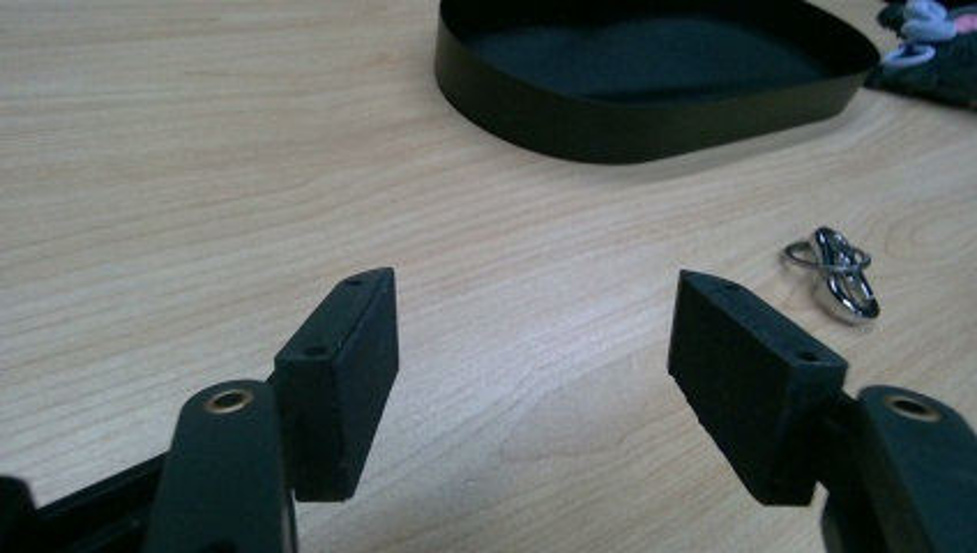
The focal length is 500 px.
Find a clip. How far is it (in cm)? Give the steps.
Position in the image: (839, 261)
Opposite edges: (812, 236), (874, 316)
Span in pixels = √((874 - 812)² + (316 - 236)²) = 101 px
Real span ≈ 3.9 cm
Depth = focal length × real span / span in pixels = 500 × 3.9 / 101 = 19.3 cm
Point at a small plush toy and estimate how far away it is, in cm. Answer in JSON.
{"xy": [927, 70], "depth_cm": 33.2}
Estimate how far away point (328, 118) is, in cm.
22.8
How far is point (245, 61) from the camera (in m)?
0.251
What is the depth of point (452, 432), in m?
0.139
